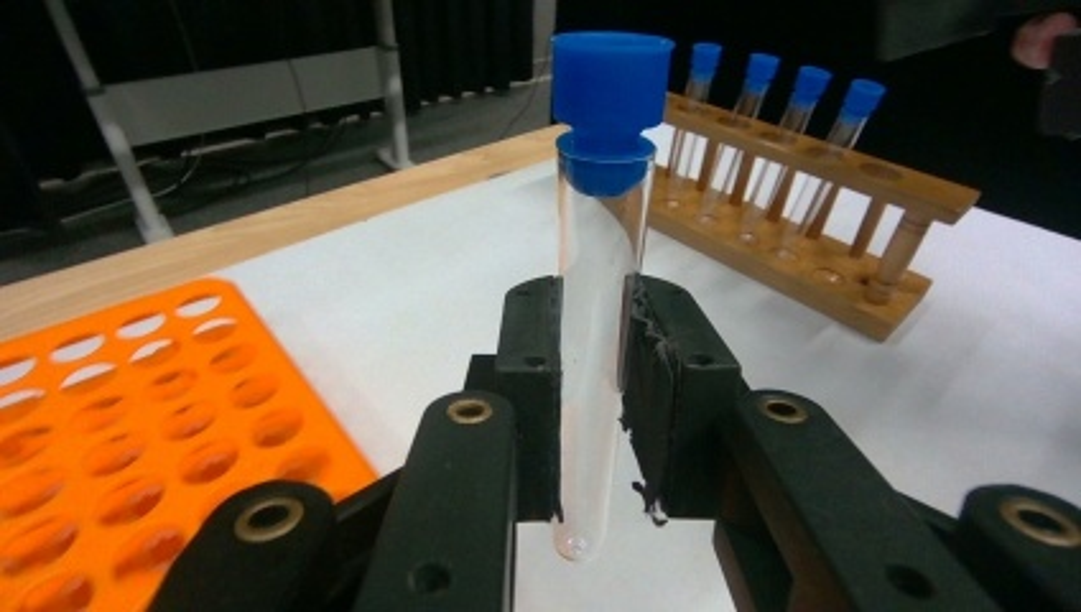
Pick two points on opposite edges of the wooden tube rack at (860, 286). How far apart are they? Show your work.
Real span ≈ 9.0 cm
Opposite edges: (776, 289), (824, 144)
Apparent span = √((824 − 776)² + (289 − 144)²) = 153 px
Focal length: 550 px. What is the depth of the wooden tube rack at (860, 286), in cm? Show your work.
Depth = focal length × real span ÷ apparent span = 550 × 9.0 ÷ 153 = 32.4 cm
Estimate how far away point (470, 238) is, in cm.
38.6
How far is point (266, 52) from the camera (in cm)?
170.5
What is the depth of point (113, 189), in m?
1.720
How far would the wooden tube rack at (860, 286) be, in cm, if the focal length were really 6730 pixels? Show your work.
Depth = focal length × real span ÷ apparent span = 6730 × 9.0 ÷ 153 = 395.9 cm
